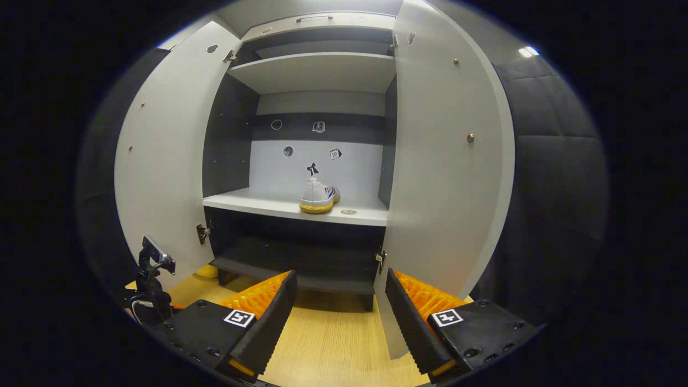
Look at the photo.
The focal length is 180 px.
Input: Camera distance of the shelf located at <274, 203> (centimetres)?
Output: 39.0 centimetres
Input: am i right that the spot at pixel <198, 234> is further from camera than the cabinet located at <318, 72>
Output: No
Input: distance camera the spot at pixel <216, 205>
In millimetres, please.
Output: 354 millimetres
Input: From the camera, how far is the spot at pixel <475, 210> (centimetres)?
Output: 10.7 centimetres
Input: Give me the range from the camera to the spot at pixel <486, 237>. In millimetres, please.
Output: 89 millimetres
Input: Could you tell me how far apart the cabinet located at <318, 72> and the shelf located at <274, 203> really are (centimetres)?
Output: 46.0 centimetres
